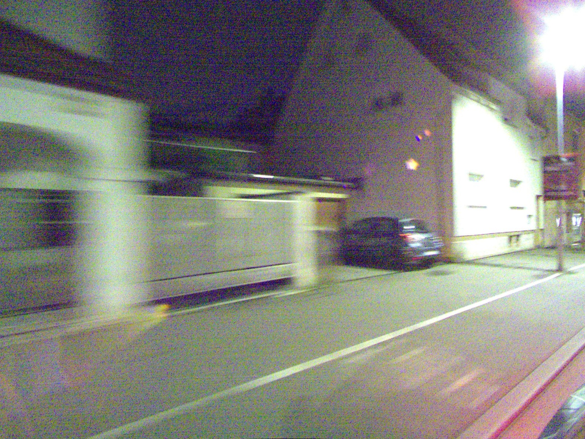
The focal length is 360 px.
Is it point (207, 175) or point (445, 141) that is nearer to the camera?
point (207, 175)

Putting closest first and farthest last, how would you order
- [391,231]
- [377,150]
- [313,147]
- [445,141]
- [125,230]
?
[125,230]
[391,231]
[445,141]
[377,150]
[313,147]

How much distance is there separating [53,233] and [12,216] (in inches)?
18.0

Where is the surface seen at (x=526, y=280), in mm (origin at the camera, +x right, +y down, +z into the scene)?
(5355, 1337, 8339)

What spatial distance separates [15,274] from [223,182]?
681 cm

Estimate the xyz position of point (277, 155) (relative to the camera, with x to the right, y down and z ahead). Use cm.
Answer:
(-78, -317, 1861)

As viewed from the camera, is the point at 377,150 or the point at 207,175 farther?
the point at 377,150

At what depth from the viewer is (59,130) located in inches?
176

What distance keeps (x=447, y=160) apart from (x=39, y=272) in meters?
11.3

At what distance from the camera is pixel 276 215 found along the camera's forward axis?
699 cm

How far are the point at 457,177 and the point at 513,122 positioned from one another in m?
5.83

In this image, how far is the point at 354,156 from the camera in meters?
14.8

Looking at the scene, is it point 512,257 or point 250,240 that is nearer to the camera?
point 250,240

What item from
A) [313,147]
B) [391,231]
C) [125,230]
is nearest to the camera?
[125,230]

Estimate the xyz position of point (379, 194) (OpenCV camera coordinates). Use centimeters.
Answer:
(333, -93, 1389)

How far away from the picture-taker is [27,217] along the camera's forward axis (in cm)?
438

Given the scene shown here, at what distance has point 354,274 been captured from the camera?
922 centimetres

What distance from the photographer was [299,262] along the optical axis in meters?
7.40

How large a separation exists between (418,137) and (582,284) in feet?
21.7

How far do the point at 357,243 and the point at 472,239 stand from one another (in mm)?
4298

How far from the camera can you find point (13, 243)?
4.30m

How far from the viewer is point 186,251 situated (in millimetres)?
5651

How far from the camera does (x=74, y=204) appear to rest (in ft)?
15.5
